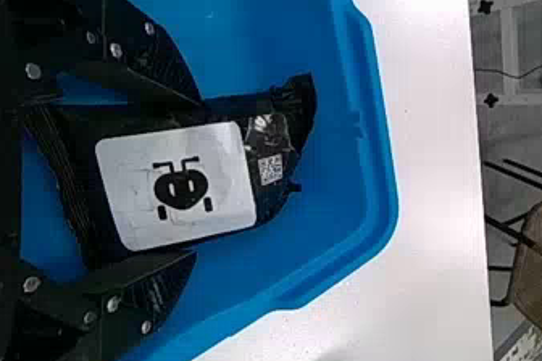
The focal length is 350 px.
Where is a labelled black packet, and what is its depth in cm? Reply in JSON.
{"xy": [173, 176], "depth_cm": 16.0}
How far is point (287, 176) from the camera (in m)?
0.193
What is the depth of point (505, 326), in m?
2.226
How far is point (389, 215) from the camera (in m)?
0.190
